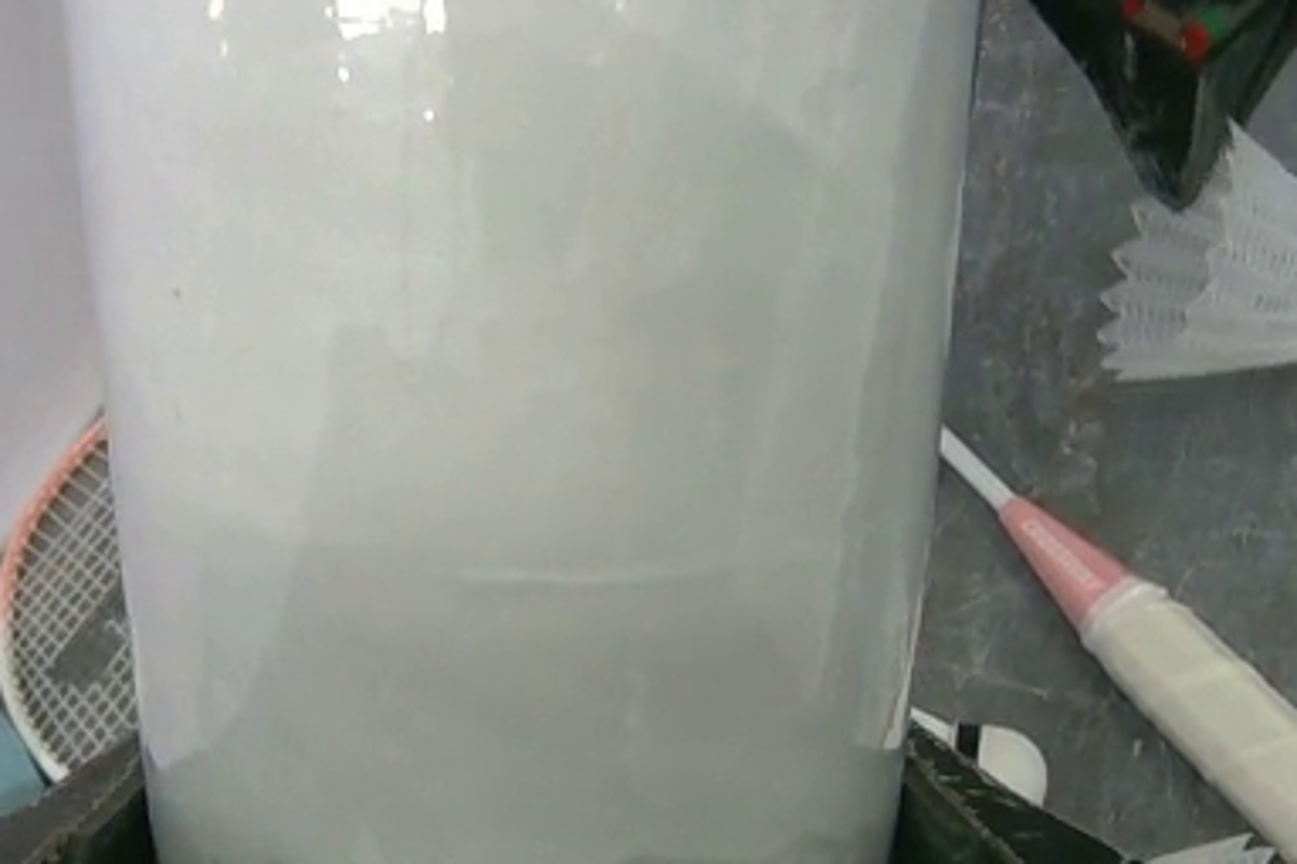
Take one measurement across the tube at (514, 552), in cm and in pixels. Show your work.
True span ~ 5.9 cm
Edges: (123, 552), (922, 552)
Span in the image = 922 - 123 = 799 px
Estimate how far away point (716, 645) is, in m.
0.09
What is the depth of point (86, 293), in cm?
66.6
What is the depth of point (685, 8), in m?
0.08
